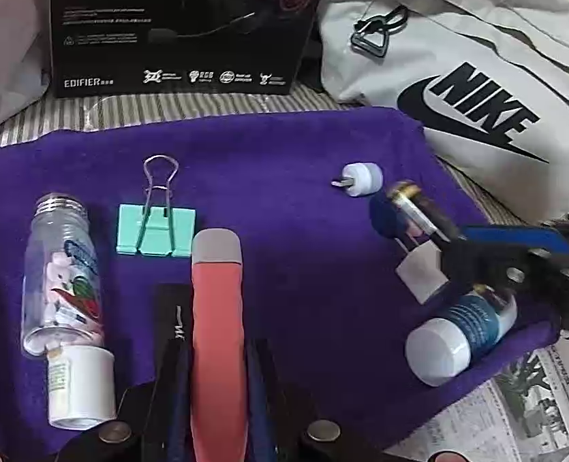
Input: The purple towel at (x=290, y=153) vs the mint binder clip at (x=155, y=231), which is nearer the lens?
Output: Looks like the mint binder clip.
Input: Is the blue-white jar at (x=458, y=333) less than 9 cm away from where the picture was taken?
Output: No.
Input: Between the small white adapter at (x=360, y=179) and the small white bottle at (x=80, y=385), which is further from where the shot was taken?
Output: The small white adapter sits farther back.
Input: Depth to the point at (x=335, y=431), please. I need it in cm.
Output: I'd estimate 7.9 cm.
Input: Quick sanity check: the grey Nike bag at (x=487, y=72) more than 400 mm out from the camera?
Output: No.
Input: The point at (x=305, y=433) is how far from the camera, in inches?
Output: Depth: 3.1 in.
